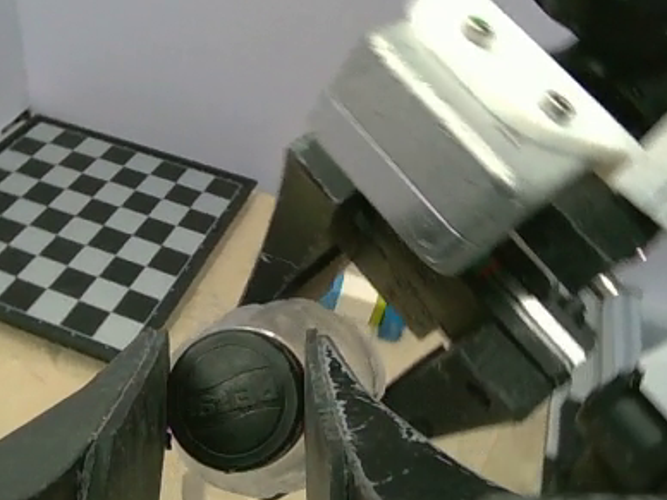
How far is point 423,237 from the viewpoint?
0.396 feet

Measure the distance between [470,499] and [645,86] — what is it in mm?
164

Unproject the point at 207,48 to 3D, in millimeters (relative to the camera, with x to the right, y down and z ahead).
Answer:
(-149, -236, 773)

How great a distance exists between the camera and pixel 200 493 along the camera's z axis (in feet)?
1.752

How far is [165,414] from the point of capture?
0.446 feet

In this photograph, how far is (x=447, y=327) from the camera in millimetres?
201

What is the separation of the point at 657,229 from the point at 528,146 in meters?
0.026

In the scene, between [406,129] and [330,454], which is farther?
[406,129]

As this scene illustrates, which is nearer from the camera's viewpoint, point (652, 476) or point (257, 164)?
point (652, 476)

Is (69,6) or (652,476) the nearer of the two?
(652,476)

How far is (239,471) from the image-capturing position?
138 millimetres

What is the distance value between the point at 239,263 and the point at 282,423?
605 millimetres

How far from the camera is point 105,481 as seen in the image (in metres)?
0.088

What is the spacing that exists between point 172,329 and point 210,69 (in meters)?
0.323

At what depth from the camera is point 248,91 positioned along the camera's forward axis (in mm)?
788

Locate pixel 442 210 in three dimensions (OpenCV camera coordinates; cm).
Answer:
(1.8, -0.7, 11.6)

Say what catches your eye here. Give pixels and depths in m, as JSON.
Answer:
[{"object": "cap", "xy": [236, 397], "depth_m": 0.139}]

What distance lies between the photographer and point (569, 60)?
193 millimetres
